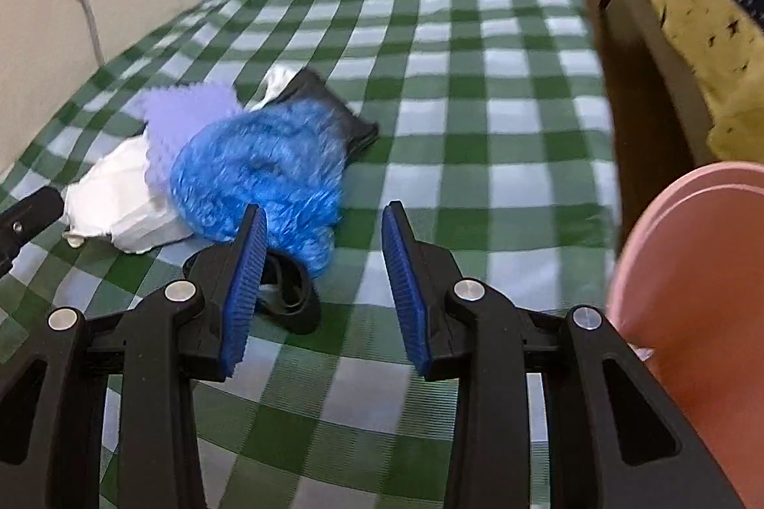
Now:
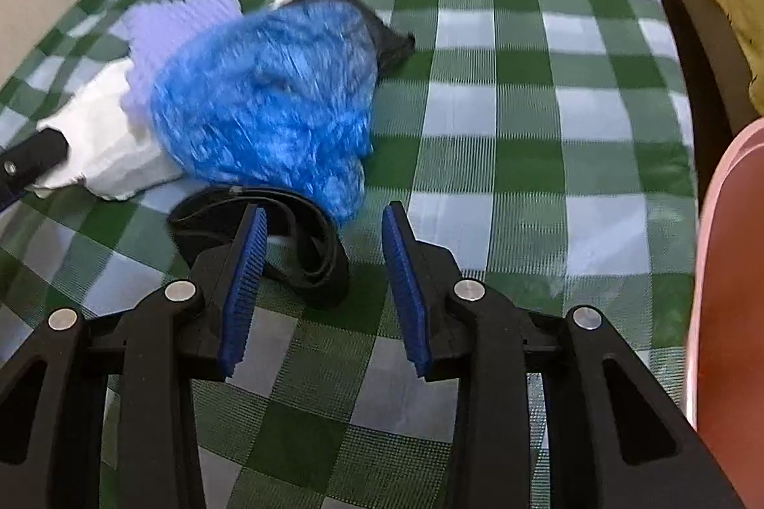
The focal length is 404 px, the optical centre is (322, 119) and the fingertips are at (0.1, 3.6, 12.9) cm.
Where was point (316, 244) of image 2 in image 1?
[295, 289]
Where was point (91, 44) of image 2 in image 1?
[106, 119]
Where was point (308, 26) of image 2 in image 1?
[291, 122]
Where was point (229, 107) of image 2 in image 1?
[230, 185]
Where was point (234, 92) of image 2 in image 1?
[234, 174]
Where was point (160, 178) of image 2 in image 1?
[174, 238]
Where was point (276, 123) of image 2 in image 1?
[265, 199]
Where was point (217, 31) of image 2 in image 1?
[220, 124]
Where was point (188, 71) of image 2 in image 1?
[198, 156]
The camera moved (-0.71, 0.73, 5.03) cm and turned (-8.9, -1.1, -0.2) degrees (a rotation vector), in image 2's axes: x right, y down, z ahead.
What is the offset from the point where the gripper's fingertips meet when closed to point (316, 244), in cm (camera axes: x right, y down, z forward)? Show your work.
Same point in image 1: (295, 289)
Lens distortion: too large to triangulate
Depth by eye ≈ 12.4 cm
Right of the camera ≈ -0.2 cm
Down from the camera ≈ 4.0 cm
Offset = (right, down, depth) − fingertips = (-0.2, 4.0, 12.4) − (0.1, 3.6, 12.9) = (-0.3, 0.4, -0.5) cm
Between the fingers? yes
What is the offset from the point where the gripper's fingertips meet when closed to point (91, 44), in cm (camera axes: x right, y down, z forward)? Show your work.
Same point in image 1: (106, 119)
Lens distortion: too large to triangulate
Depth by eye ≈ 27.2 cm
Right of the camera ≈ -17.9 cm
Down from the camera ≈ -5.8 cm
Offset = (right, down, depth) − fingertips = (-17.9, -5.8, 27.2) − (0.1, 3.6, 12.9) = (-18.0, -9.4, 14.3) cm
Between the fingers? no
